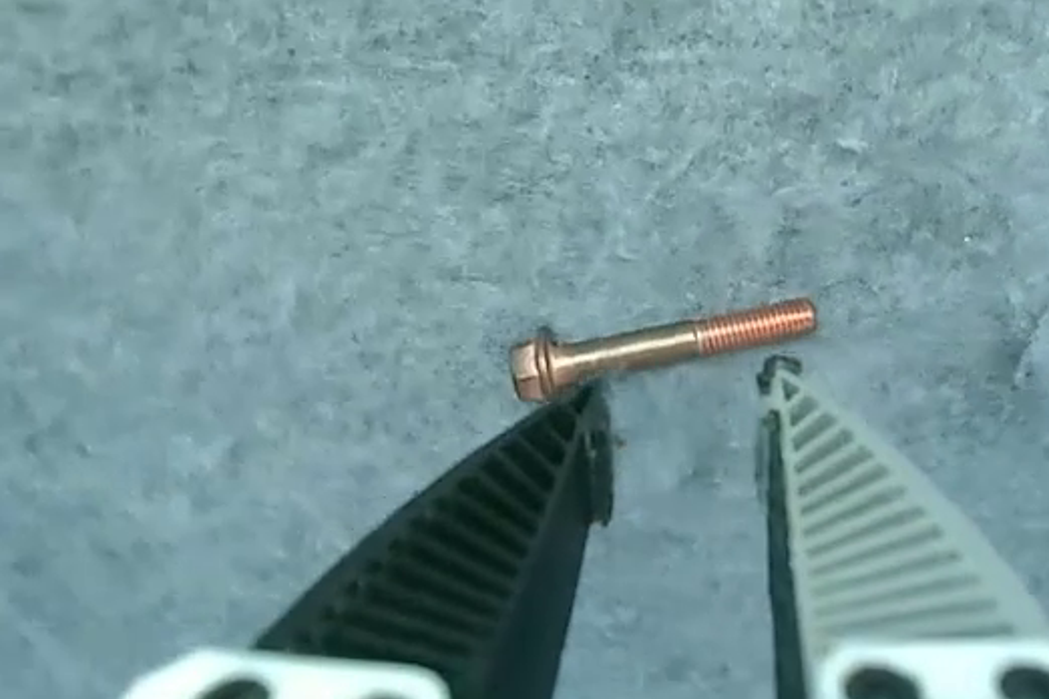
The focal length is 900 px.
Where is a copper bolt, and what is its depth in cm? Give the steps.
Position in the image: (547, 364)
Edges: (511, 373), (807, 299)
Span in the image = sqrt((807 - 511)**2 + (373 - 299)**2) = 305 px
Physical span ~ 7.6 cm
Distance = focal length * physical span / span in the image = 900 * 7.6 / 305 = 22.4 cm
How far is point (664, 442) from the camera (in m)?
0.24
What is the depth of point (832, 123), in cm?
20.8
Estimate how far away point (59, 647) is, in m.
0.27
